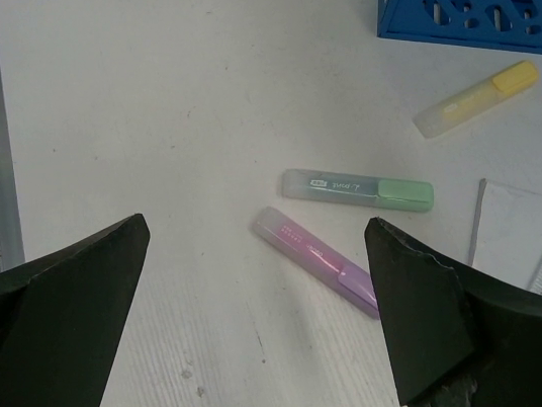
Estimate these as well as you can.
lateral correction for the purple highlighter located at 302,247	right
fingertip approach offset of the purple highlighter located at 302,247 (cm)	6.8
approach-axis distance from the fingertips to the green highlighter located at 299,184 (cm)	11.6
